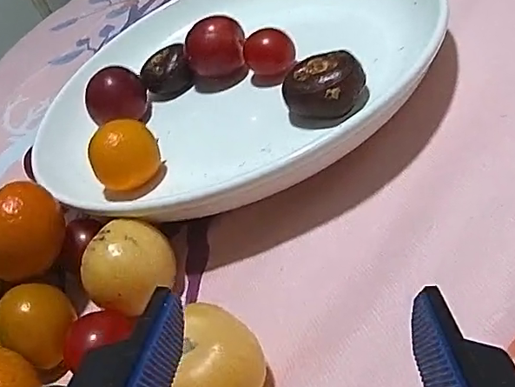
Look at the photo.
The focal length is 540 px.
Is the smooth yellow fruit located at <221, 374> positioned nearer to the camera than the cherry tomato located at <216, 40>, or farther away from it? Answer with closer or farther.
closer
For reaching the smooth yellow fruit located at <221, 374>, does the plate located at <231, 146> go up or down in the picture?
down
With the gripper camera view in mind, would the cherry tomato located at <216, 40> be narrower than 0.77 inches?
nope
